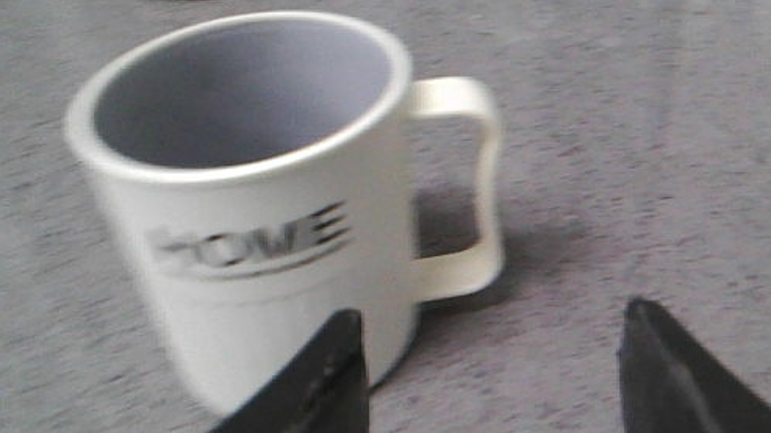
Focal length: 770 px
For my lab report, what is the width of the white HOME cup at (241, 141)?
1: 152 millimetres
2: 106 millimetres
2
